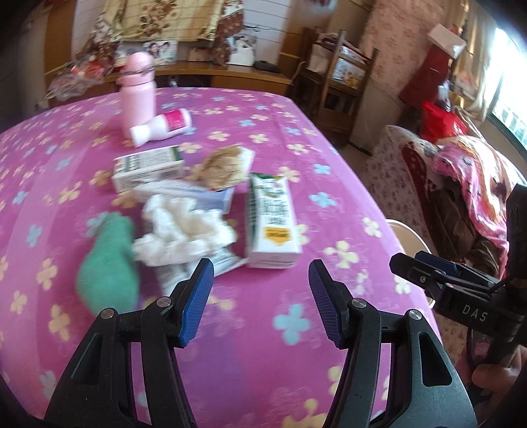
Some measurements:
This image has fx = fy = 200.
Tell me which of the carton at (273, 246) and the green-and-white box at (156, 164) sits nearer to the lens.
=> The carton, by the look of it.
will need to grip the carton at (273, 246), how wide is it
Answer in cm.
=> It's about 5 cm across.
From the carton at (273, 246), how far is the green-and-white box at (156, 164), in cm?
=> Around 19 cm.
